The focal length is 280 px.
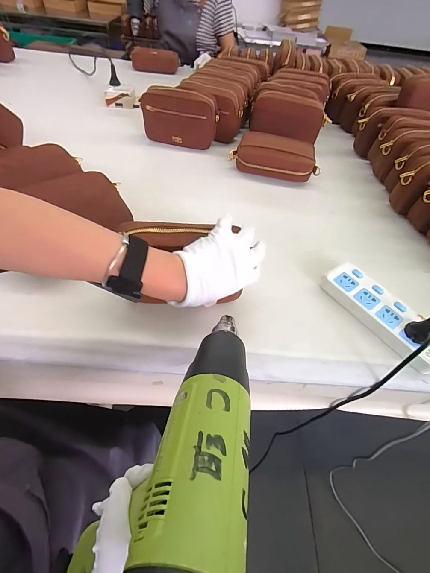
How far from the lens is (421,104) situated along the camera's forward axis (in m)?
0.758

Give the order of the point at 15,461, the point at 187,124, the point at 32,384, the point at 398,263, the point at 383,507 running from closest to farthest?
the point at 15,461 < the point at 32,384 < the point at 398,263 < the point at 187,124 < the point at 383,507

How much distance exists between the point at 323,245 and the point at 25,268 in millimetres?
508

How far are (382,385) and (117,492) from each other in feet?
1.199

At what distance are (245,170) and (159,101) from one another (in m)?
0.274

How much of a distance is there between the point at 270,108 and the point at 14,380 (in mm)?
854

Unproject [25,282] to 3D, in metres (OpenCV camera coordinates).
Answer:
(-0.304, -0.006, 0.447)

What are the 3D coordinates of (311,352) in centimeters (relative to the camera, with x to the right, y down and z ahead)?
(14.6, 9.9, 42.1)

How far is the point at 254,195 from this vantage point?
2.120 ft

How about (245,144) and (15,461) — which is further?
(245,144)

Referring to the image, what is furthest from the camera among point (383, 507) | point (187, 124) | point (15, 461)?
point (383, 507)

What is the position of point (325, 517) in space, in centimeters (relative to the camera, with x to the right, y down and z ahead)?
(35.3, 73.9, 89.2)

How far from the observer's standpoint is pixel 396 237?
1.978ft

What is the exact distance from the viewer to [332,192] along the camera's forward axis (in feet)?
2.273

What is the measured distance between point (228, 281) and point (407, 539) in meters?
1.065

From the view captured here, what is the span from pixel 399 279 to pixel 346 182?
33.2cm

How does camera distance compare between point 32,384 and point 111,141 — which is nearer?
point 32,384

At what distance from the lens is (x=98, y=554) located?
200mm

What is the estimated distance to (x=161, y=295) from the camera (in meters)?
0.318

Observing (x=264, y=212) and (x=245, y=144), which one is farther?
(x=245, y=144)

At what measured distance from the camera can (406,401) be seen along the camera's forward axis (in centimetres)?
46.8

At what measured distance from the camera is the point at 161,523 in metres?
0.161

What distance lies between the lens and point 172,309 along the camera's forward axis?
44.0 cm
